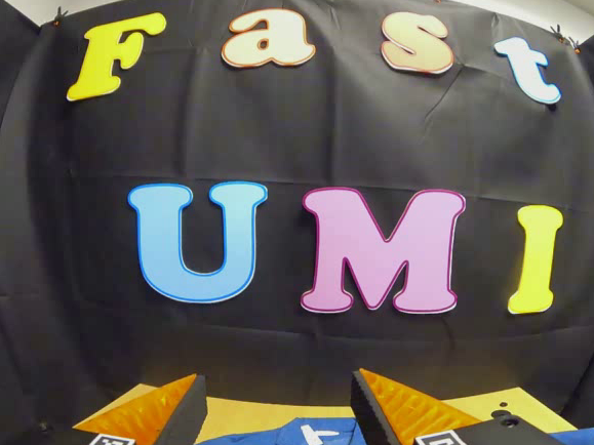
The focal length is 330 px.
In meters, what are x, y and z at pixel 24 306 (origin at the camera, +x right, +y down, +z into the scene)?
(-0.723, 0.244, 0.621)

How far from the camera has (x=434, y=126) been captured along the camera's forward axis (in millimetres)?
661

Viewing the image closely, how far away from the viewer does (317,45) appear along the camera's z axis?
0.666 metres

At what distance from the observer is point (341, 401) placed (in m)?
0.704

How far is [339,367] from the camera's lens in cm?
70.2

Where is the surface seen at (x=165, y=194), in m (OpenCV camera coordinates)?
(-0.293, -0.074, 0.691)

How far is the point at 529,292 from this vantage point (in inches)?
25.37

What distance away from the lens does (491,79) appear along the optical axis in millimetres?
638

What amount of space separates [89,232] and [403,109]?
32.00 inches

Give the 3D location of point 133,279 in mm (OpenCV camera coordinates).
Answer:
(-389, 152, 702)

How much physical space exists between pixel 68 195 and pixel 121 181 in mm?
174

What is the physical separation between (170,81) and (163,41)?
0.512ft

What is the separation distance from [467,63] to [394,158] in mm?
372

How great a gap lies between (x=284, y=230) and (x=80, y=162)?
1.834 feet

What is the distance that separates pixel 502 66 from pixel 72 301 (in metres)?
1.323

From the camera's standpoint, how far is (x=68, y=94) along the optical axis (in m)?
0.682

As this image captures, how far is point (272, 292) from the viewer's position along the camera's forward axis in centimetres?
70.0

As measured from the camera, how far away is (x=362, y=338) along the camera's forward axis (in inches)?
27.56
